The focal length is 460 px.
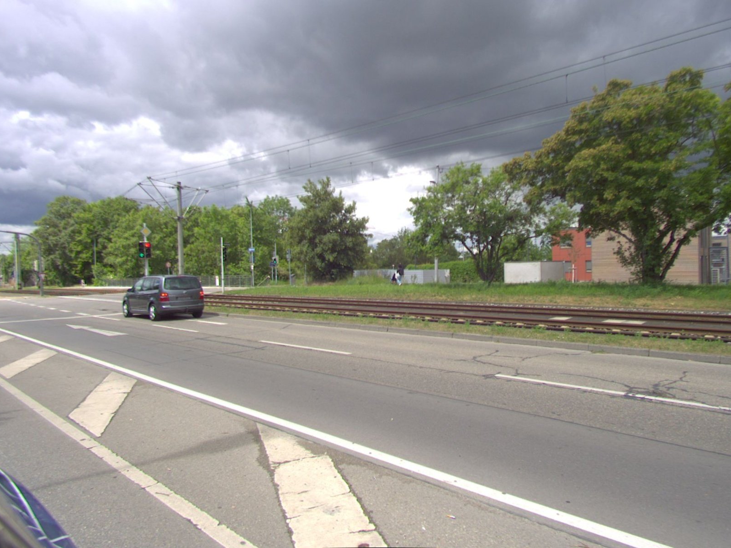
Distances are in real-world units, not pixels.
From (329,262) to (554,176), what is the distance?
949 inches

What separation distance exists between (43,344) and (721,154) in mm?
22541

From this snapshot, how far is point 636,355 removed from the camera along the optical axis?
7.64 m

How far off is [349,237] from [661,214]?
28610mm

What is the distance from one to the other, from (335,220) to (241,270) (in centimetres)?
1867

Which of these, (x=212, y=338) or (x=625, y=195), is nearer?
(x=212, y=338)

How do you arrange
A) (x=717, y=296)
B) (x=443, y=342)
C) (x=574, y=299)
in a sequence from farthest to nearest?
(x=574, y=299) → (x=717, y=296) → (x=443, y=342)

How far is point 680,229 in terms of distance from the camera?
1741cm

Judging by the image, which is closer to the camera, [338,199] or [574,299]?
[574,299]

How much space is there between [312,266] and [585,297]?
26418 mm

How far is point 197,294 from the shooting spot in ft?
56.2

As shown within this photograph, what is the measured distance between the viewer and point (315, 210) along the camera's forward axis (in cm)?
4172

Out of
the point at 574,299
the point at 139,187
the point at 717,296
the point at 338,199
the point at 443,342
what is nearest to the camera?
the point at 443,342

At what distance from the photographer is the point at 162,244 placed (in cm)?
7885

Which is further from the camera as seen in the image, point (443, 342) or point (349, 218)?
point (349, 218)

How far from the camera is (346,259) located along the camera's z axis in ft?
136

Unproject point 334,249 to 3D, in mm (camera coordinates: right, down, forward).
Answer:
(-2676, -2089, 40044)

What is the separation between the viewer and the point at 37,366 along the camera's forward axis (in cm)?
835

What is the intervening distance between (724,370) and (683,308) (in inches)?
378

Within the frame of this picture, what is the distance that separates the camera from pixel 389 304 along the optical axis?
21.6m

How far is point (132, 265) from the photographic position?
2979 inches

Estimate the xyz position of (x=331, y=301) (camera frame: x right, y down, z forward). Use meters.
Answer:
(-1.82, 1.43, 24.44)

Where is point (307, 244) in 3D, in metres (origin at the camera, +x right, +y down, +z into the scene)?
(-5.20, -2.62, 41.05)
